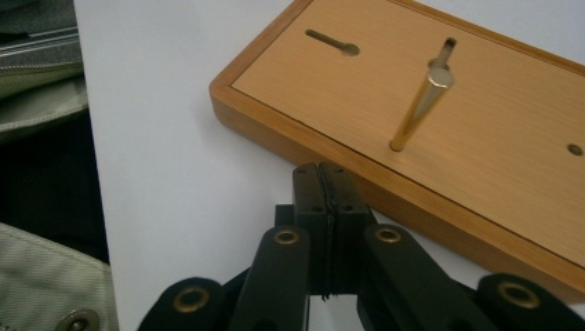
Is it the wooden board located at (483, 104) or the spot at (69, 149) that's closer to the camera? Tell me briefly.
Should be the wooden board located at (483, 104).
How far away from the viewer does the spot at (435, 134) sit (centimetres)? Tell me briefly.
Roughly 12.6 cm.
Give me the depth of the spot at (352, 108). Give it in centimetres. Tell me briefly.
Somewhere near 13.1 cm.
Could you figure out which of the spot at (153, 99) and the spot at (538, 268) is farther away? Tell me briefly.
The spot at (153, 99) is the more distant one.
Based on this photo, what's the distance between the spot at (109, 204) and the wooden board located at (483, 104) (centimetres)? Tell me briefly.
Around 17.0 cm.
